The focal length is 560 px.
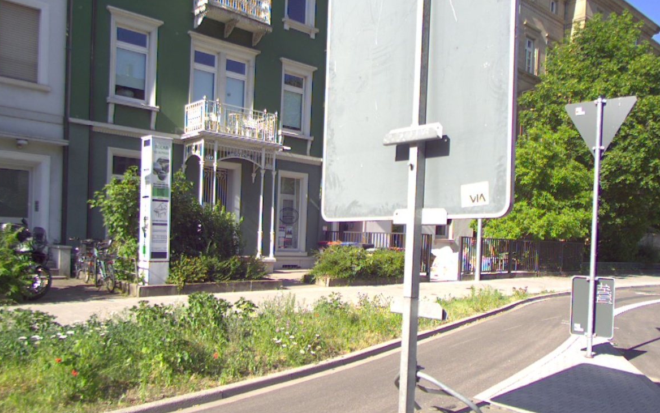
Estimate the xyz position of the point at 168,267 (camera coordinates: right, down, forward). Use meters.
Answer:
(-3.75, 1.36, 12.79)

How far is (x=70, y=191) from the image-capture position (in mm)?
15565

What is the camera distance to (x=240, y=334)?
715 cm

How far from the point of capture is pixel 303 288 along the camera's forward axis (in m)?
14.7

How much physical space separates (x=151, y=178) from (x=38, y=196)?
4.96 m

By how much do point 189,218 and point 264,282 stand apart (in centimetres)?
253

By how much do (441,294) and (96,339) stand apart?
10492mm

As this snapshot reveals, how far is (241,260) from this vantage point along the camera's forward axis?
566 inches

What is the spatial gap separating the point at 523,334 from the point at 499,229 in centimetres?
1616

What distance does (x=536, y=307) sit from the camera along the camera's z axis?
13.3 metres

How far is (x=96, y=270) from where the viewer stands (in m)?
13.4

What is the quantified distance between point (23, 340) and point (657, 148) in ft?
89.6

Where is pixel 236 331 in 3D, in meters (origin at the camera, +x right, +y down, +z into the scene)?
(-1.23, 1.56, 7.20)

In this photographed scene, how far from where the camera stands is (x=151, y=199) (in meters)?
12.6

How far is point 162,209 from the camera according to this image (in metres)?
12.7

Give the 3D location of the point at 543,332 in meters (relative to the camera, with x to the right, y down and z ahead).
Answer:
(3.60, 2.06, 9.48)

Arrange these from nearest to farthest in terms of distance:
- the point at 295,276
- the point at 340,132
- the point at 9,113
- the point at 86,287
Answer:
the point at 340,132 < the point at 86,287 < the point at 9,113 < the point at 295,276

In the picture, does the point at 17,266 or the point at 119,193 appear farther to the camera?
the point at 119,193

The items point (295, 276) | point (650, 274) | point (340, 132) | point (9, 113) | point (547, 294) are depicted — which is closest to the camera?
point (340, 132)

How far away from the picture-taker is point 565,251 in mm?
28450

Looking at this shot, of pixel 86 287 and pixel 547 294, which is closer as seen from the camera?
pixel 86 287

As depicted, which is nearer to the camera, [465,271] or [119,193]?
[119,193]

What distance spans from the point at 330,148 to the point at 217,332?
15.0 ft
